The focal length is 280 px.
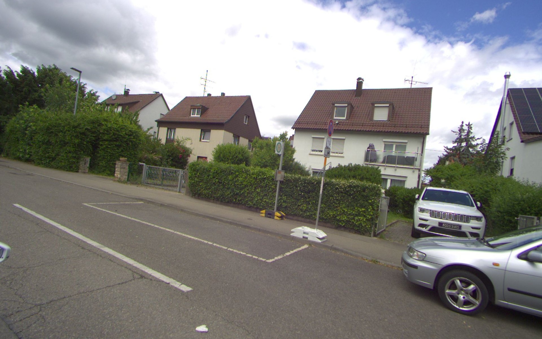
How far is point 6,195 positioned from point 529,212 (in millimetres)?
15072

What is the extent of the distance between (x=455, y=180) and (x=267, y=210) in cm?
1039

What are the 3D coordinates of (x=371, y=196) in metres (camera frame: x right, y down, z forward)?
(2.91, 0.56, 8.19)

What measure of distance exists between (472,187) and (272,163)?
11374 mm

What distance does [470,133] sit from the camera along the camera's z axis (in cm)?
3782

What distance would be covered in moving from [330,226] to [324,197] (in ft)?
3.06

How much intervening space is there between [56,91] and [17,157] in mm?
5812

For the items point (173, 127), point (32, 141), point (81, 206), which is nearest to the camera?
point (81, 206)

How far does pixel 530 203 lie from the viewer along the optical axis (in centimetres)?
813

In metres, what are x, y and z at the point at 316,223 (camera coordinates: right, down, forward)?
(1.44, 1.46, 9.14)

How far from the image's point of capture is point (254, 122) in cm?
3439

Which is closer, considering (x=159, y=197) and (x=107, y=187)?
(x=159, y=197)

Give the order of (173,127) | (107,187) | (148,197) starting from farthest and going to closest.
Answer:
(173,127) → (107,187) → (148,197)

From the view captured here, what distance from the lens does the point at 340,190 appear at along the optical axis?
868 cm

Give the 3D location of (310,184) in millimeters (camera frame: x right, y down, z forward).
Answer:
(1263, 225, 9202)

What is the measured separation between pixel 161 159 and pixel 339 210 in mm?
20941

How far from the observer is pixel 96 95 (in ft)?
87.4

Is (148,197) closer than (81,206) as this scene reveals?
No

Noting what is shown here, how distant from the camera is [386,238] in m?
8.49

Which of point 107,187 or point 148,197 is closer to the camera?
point 148,197

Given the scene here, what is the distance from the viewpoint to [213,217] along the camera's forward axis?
27.3ft

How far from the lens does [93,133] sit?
17.4 metres

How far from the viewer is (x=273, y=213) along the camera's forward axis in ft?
30.5
